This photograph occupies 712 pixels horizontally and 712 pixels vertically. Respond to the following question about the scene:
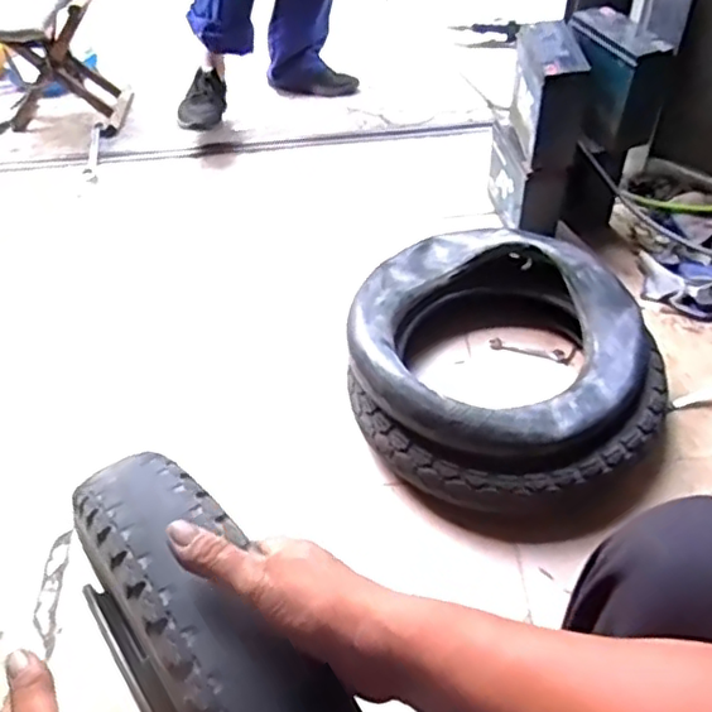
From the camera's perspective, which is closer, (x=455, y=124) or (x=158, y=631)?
(x=158, y=631)

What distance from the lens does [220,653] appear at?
413 millimetres

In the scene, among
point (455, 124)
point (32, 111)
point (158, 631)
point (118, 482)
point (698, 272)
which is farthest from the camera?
point (32, 111)

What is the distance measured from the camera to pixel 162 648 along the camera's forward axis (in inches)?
16.82

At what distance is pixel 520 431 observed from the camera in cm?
91.8

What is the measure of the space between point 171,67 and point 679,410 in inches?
64.79

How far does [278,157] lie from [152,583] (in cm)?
128.3

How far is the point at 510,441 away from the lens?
2.958 feet

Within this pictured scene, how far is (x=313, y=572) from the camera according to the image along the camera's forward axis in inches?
15.68

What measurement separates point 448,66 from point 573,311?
3.688ft

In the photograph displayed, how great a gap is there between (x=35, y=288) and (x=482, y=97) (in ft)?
3.612

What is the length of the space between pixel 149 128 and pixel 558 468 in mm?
1288

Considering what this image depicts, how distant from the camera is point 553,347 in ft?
3.845

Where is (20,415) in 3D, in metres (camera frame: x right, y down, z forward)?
(-0.541, 0.097, 1.174)

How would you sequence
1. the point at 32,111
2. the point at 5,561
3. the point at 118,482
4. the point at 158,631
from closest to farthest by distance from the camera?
the point at 158,631 → the point at 118,482 → the point at 5,561 → the point at 32,111

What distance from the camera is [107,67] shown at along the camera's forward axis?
6.826 ft

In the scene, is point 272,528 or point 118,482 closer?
point 118,482

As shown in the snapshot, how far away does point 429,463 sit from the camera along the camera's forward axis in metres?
0.958

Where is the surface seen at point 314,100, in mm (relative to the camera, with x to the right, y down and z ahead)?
(-104, -649, 1847)

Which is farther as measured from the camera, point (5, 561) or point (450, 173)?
point (450, 173)

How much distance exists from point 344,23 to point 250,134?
31.08 inches

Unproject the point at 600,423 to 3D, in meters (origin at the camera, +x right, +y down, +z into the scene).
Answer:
(0.319, 0.088, 0.949)

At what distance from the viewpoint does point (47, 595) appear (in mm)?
946
